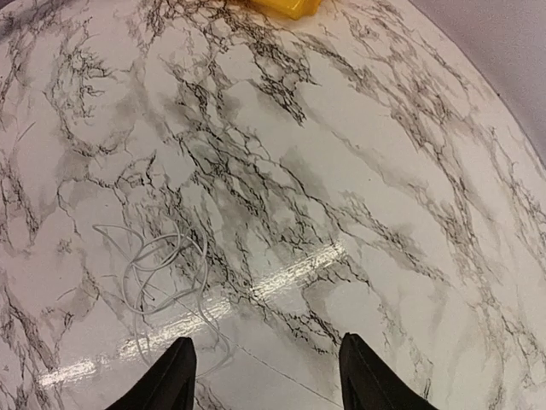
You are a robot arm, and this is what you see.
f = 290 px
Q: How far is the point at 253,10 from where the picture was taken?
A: Seen from the camera, the point at 253,10 lies at a depth of 32.0 cm.
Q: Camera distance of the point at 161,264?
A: The camera sees the point at 161,264 at a depth of 21.0 cm.
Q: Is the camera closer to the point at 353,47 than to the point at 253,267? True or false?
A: False.
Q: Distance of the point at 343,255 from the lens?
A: In this image, the depth of the point at 343,255 is roughly 22.5 cm.
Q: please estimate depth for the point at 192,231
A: From the lens, the point at 192,231 is about 22.1 cm away.
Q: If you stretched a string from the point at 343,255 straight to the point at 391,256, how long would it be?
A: The actual distance between the point at 343,255 and the point at 391,256 is close to 4.3 cm.
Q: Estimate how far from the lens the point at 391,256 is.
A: The z-distance from the camera to the point at 391,256 is 22.7 cm.
